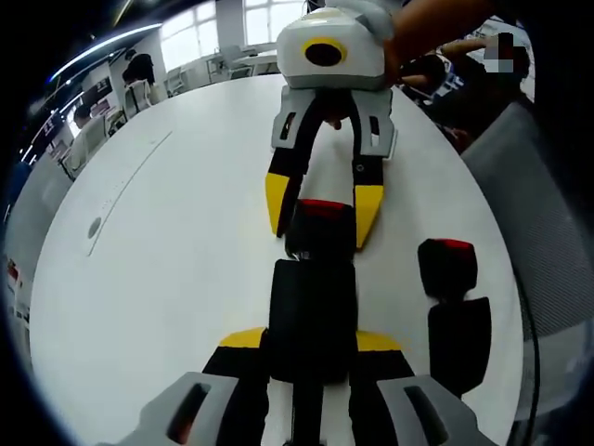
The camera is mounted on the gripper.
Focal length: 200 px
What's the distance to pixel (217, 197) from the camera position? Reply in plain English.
From the lens, pixel (217, 197) is about 18.8 centimeters away.

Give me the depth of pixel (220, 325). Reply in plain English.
In this image, the depth of pixel (220, 325) is roughly 12.4 centimeters.

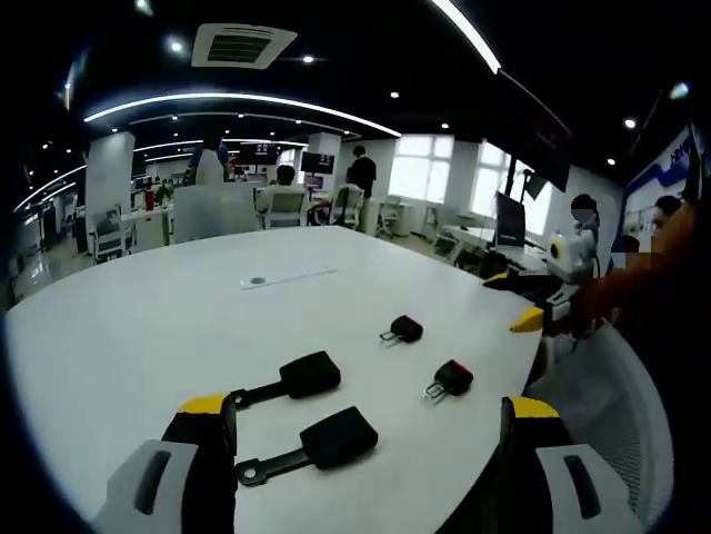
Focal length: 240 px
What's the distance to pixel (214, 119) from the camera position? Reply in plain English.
From the lens, pixel (214, 119) is about 363.8 centimeters away.

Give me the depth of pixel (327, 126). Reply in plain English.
In this image, the depth of pixel (327, 126) is roughly 496.5 centimeters.

